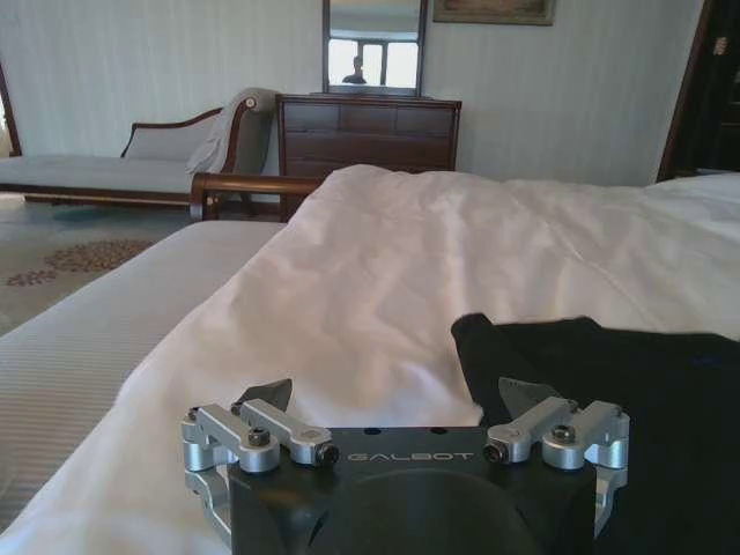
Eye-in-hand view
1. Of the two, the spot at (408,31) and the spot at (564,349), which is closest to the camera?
The spot at (564,349)
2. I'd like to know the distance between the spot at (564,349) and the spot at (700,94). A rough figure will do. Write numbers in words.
Three hundred sixty centimetres
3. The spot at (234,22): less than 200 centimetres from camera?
Nope
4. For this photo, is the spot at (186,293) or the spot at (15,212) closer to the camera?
The spot at (186,293)
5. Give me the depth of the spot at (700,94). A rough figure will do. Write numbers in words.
Three hundred five centimetres
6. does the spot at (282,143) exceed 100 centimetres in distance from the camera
Yep
